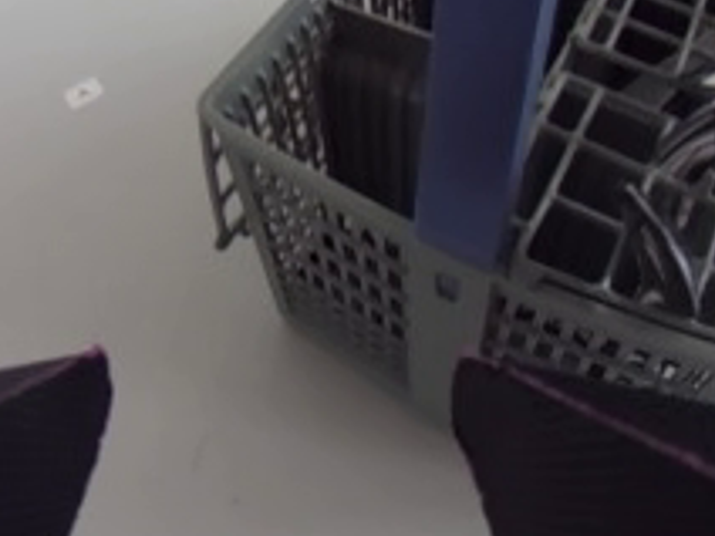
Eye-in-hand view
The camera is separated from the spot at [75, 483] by 9.5 cm.
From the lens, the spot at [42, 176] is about 32.6 cm away.
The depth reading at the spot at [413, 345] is 20.2 cm.
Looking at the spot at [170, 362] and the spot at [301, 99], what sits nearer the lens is the spot at [301, 99].
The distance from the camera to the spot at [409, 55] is 19.8 cm.
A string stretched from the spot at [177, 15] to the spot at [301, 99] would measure 19.6 cm.
